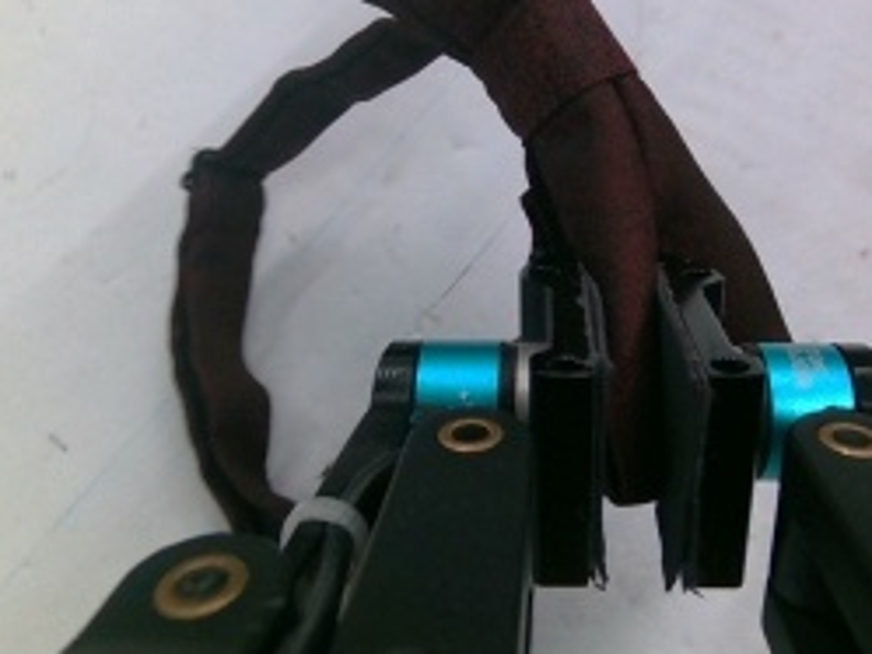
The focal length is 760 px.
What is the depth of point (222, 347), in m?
0.170
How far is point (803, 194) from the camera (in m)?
0.203
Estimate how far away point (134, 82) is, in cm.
20.0
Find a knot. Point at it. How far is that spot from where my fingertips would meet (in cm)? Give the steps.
Where the fingertips would meet: at (604, 329), depth ~ 11.4 cm
Knot: at (548, 54), depth ~ 8.8 cm
Ahead = object depth - fingertip depth = 8.8 - 11.4 = -2.6 cm
Right of the fingertips ~ -0.9 cm
Down from the fingertips ~ -3.4 cm
Straight-line distance = sqrt(ahead**2 + right**2 + down**2) = sqrt((-2.6)**2 + (-0.9)**2 + (-3.4)**2) = 4.4 cm
